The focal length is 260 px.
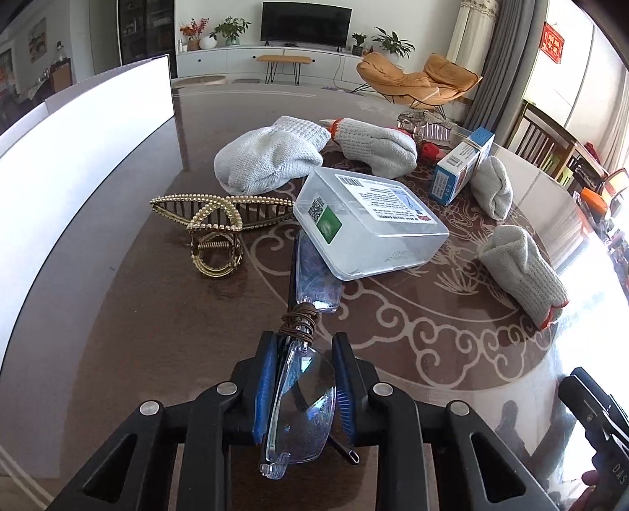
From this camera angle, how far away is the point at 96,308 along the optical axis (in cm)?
11.7

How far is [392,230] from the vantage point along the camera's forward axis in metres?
0.116

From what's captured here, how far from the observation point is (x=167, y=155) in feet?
0.753

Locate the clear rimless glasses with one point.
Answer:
(304, 408)

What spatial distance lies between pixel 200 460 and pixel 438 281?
6.87 inches

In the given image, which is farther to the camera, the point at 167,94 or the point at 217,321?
the point at 167,94

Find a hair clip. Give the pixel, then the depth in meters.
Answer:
(216,231), 0.132 meters

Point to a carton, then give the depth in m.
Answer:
[461,166], 0.203 m

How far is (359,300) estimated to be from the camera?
151 mm

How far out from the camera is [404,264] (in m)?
0.144

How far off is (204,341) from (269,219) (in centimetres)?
9.2

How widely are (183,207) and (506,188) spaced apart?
295 millimetres

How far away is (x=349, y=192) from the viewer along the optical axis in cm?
12.3

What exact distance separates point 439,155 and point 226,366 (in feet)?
0.991

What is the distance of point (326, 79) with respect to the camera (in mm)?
2173

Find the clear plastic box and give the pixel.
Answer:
(371,219)

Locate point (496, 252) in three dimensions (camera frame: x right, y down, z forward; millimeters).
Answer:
(137, -5, 159)

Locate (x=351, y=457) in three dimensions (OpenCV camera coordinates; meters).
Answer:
(0.019, 0.093, 0.092)

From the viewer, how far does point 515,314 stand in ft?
0.530

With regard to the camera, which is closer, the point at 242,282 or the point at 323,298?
the point at 323,298

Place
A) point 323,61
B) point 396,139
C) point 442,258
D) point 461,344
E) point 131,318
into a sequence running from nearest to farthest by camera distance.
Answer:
point 131,318, point 461,344, point 442,258, point 396,139, point 323,61
